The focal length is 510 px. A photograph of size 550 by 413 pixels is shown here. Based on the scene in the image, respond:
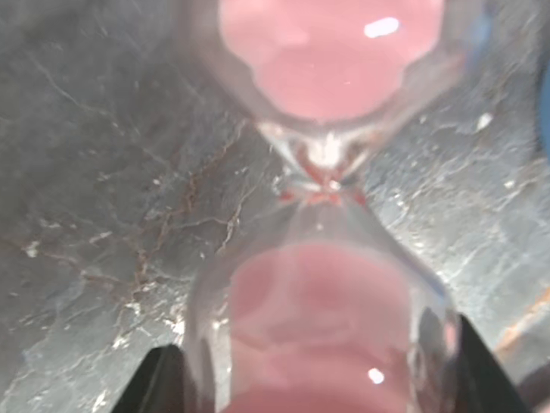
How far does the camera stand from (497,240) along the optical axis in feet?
0.588

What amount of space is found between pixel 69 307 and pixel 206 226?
4.5 centimetres

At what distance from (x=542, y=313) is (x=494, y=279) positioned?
22 mm

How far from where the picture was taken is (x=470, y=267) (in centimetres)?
17.6

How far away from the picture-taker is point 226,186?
6.17 inches

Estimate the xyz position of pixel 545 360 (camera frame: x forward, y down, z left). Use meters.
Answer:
(0.180, 0.050, -0.095)

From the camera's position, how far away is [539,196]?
18.4cm

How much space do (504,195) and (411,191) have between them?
3.6cm

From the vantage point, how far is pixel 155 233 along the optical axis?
0.151 metres

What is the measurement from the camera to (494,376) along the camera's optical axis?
0.078 meters

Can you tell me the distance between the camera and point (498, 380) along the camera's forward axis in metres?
0.077

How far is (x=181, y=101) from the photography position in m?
0.155

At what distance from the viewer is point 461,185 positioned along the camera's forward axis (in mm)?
177

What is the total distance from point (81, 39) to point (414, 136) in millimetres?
110

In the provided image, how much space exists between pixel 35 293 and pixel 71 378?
0.025 meters

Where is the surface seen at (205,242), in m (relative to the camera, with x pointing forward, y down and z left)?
(0.154, 0.010, 0.021)

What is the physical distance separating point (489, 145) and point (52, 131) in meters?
0.144

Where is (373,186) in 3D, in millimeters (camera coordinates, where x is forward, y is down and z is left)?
(169, -6, -32)
